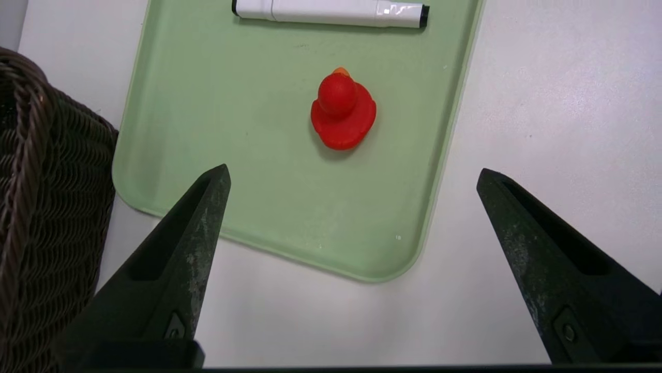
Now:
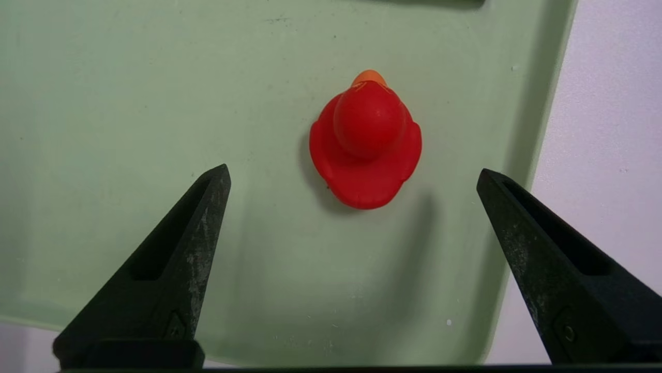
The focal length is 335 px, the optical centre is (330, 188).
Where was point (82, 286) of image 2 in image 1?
hidden
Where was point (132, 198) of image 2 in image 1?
[215, 148]
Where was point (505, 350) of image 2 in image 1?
[439, 261]
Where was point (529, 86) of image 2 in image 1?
[454, 79]
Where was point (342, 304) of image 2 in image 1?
[329, 219]
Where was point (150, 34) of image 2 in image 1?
[234, 56]
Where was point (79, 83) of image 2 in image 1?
[195, 83]
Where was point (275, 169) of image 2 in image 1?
[295, 132]
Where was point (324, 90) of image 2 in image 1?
hidden
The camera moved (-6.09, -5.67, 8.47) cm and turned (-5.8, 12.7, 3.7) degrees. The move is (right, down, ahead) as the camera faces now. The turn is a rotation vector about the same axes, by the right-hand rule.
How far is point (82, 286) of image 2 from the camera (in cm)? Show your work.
In image 1: hidden, so can't triangulate
Depth ≈ 16.5 cm
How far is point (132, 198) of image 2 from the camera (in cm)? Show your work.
In image 1: (215, 148)
Lens distortion: small
Corrected for the turn = (215, 148) rotated by (5.8, -12.7, -3.7) degrees = (117, 118)
Disparity in y = 118 - 198 = -80 px
Pixels from centre = 118 - 188 = -70 px
Depth = (focal length * move down - pixels from centre * move ahead) / disparity = (335 * (-5.67) - (-70) * 8.47) / (-80) = (-1899.45 - (-592.9)) / (-80) = -1306.55 / (-80) = 16.3 cm
